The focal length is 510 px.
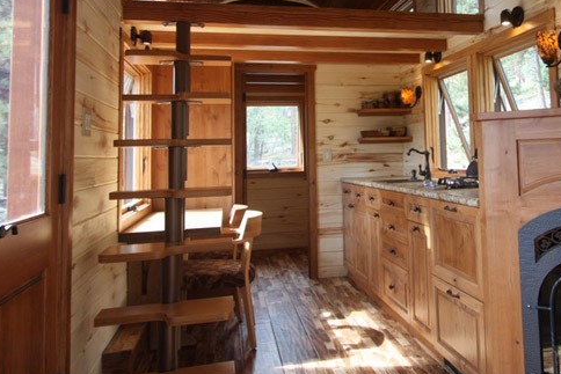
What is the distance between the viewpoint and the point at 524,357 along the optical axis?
87.5 inches

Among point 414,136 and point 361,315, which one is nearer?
point 361,315

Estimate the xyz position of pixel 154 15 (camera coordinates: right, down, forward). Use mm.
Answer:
(-774, -1101, 3337)

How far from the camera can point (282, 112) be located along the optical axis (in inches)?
286

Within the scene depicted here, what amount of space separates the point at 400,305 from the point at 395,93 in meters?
2.46

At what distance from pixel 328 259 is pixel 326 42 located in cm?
235

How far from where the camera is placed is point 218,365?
2608 mm

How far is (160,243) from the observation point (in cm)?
265

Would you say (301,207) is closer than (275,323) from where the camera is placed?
No

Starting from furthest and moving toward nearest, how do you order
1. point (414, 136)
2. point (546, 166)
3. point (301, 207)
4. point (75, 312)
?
point (301, 207) > point (414, 136) > point (75, 312) > point (546, 166)

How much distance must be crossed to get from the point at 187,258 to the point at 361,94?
243 cm

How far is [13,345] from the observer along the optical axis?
1828mm

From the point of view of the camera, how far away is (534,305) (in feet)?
7.08

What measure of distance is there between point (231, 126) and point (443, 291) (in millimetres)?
3020

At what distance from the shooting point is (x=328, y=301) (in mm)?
4588

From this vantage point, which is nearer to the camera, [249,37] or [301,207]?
[249,37]

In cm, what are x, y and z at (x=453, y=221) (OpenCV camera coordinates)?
(95, 19, 273)

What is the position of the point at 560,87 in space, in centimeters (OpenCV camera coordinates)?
(127, -45, 211)

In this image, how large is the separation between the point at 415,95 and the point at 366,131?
704 millimetres

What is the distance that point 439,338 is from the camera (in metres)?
3.05

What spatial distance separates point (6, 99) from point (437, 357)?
2.61m

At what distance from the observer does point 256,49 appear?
4.44m

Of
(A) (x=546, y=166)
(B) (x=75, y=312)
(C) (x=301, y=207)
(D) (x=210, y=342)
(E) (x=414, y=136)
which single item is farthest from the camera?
(C) (x=301, y=207)
